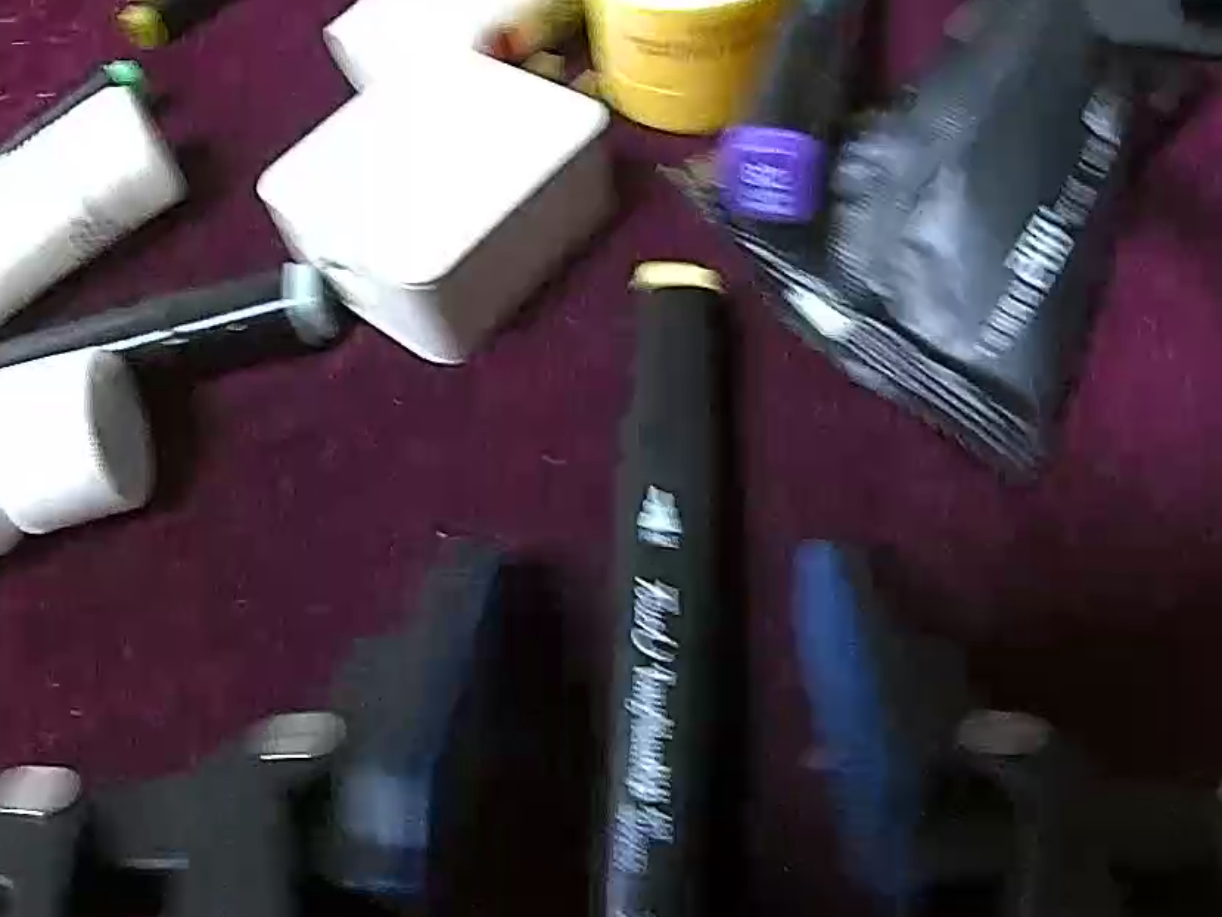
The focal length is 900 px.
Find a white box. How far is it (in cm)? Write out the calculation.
Position in the image: (444, 193)
Edges: (337, 292), (550, 83)
Apparent size = sqrt((550 - 337)^2 + (292 - 83)^2) = 298 px
Actual size: about 5.4 cm
Depth = focal length * actual size / apparent size = 900 * 5.4 / 298 = 16.3 cm
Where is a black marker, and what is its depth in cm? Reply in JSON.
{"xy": [674, 472], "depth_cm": 12.7}
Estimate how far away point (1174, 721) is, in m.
0.108
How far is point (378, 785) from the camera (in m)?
0.069
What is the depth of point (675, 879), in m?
0.090
